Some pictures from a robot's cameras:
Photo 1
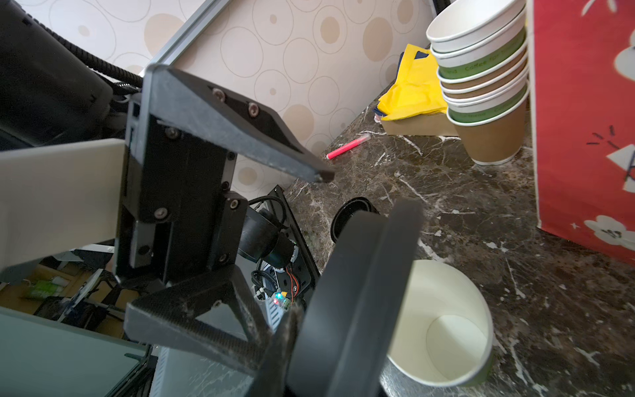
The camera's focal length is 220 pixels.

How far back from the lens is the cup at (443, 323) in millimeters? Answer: 254 mm.
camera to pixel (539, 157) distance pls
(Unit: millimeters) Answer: 187 mm.
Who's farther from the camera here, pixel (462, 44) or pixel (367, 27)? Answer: Pixel (367, 27).
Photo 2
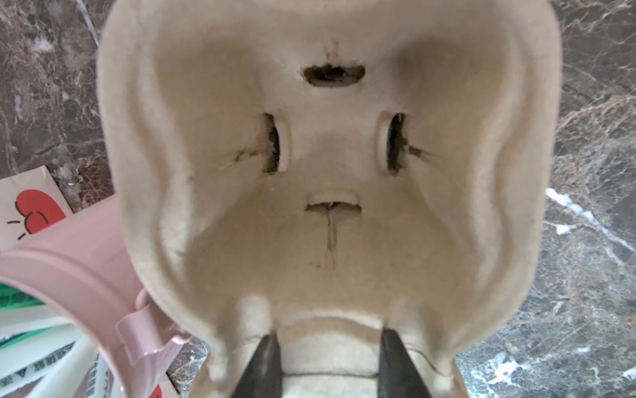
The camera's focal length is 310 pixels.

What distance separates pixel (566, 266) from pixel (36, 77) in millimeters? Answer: 374 mm.
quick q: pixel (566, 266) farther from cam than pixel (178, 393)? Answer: No.
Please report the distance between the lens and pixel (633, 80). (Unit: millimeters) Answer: 163 mm.
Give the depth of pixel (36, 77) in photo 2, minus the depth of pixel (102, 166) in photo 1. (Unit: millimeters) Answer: 106 mm.
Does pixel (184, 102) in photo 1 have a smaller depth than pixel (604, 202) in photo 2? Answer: Yes.
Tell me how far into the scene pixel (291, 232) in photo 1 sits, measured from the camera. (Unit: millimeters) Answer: 536 mm.
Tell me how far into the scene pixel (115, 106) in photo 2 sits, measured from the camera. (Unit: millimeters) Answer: 68 mm.
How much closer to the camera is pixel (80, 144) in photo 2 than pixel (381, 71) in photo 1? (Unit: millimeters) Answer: 498 mm.
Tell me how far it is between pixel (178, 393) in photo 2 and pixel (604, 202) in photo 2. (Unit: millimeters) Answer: 356 mm.
